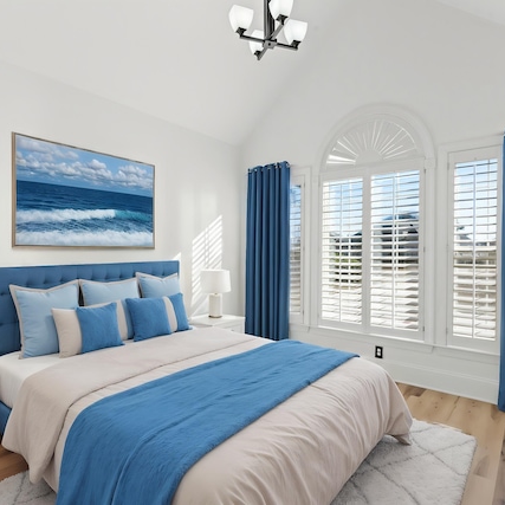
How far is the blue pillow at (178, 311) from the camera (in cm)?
337.9
